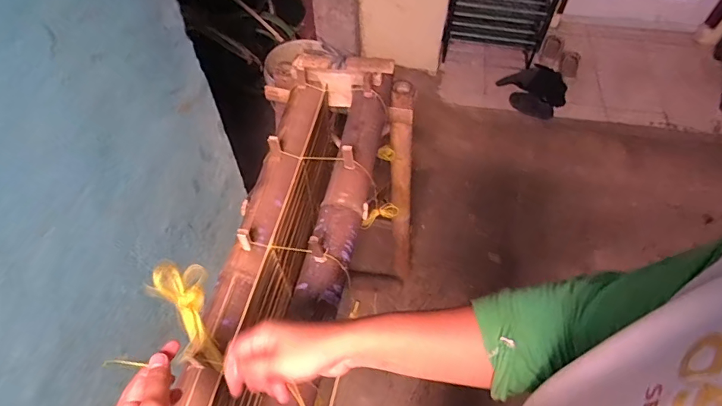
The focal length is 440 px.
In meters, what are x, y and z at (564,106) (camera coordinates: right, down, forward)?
(0.999, -0.472, 2.141)

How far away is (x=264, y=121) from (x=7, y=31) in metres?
1.820

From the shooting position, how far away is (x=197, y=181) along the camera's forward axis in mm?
1073

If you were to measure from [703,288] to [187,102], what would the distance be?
3.029 ft

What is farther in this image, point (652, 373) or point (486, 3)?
point (486, 3)

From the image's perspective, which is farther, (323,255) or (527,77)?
(527,77)

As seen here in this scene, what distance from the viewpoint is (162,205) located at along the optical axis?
95.8cm

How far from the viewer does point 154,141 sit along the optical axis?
888 millimetres

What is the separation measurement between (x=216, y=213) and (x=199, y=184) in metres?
0.117

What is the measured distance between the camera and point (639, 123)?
6.713 feet

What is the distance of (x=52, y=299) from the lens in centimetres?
71.5

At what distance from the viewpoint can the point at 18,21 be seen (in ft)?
1.884

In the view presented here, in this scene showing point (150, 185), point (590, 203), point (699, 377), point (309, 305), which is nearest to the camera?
point (699, 377)

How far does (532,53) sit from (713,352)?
230.5 cm

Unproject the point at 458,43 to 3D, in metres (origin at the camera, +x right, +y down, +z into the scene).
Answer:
(0.501, -0.816, 2.273)

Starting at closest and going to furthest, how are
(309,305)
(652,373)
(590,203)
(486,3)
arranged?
(652,373), (309,305), (590,203), (486,3)

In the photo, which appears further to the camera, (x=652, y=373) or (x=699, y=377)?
(x=652, y=373)

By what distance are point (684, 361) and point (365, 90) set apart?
2.368ft

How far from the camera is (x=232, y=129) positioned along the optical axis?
7.727 feet

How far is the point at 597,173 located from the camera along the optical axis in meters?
1.885

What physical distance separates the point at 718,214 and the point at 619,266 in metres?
0.481

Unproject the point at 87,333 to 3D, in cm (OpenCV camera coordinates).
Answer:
(-48.5, 23.2, 80.1)

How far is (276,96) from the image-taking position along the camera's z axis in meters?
1.025
